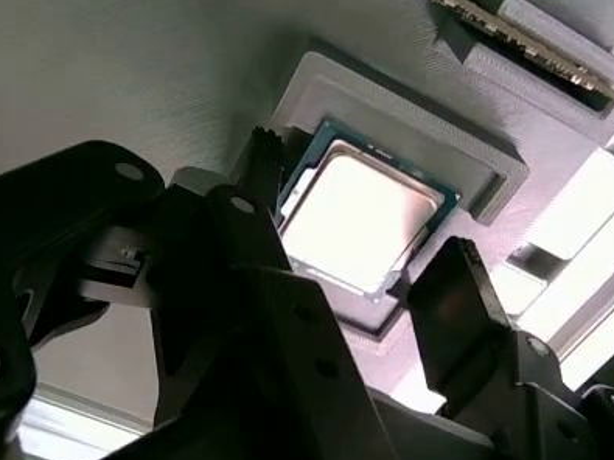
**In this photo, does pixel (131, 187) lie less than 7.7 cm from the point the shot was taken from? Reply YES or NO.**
NO

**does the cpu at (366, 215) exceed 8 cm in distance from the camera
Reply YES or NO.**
YES

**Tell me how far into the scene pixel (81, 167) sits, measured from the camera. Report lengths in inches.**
Close to 4.0 in.

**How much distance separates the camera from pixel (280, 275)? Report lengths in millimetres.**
Its depth is about 93 mm.

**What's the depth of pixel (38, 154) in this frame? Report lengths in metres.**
0.154 m from the camera.

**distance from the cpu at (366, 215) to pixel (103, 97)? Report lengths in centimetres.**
Close to 6.8 cm.

